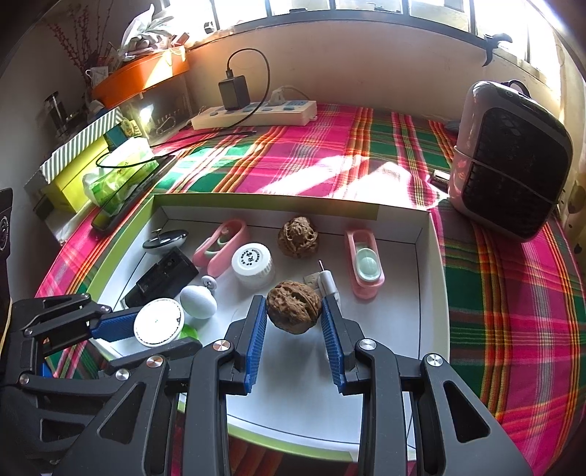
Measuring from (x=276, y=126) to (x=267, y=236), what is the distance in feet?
0.788

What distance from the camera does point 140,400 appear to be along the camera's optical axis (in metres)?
0.049

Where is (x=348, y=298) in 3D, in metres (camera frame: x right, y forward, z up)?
(0.037, 0.139, -0.034)

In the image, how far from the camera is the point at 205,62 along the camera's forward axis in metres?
0.392

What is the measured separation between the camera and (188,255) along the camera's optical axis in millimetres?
179

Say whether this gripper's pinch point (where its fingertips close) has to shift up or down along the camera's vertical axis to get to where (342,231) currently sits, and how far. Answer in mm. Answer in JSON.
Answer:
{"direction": "up", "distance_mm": 47}

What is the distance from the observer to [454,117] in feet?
1.003

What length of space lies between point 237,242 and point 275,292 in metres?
0.061

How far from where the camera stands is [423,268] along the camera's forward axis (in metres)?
0.135

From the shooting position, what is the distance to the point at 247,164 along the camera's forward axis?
259 millimetres

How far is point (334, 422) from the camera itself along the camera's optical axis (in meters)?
0.093

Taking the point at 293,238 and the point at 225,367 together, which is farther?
the point at 293,238

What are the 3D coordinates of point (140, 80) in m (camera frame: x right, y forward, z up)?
(-0.314, 0.293, 0.345)

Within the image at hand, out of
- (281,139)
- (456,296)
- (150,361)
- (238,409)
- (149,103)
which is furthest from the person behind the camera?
(149,103)

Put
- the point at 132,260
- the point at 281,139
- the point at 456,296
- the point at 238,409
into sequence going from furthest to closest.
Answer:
the point at 281,139 > the point at 132,260 > the point at 456,296 > the point at 238,409

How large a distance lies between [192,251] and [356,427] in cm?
17.8

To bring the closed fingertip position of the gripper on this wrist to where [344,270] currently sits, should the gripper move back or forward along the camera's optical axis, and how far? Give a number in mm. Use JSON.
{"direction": "forward", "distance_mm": 23}

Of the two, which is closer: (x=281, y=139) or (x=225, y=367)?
(x=225, y=367)

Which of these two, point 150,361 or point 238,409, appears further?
point 238,409

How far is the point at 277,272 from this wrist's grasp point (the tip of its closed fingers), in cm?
3.6

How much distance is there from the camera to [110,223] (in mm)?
219

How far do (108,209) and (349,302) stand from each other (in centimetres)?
36.1

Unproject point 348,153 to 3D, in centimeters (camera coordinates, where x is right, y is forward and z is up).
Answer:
(7.0, 25.4, 11.3)

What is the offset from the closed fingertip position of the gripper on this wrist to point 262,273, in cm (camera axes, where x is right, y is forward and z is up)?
(-2.0, 1.2, 1.9)

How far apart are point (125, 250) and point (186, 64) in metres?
0.509

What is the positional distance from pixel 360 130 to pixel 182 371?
35.6 centimetres

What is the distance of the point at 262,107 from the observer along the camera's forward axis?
13.78 inches
